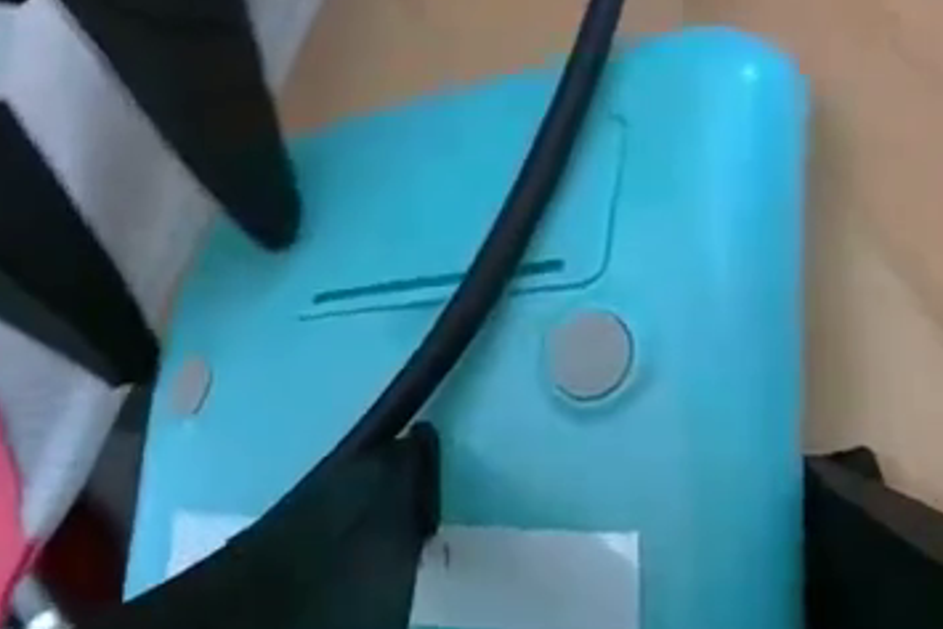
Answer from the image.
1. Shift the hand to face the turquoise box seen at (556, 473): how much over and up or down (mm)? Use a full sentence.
Depth aside, aligning with the turquoise box seen at (556, 473) needs a move of 5 millimetres to the left and 9 millimetres up.
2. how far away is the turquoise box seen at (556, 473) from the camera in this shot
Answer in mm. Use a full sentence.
The distance from the camera to the turquoise box seen at (556, 473) comes out to 96 millimetres.
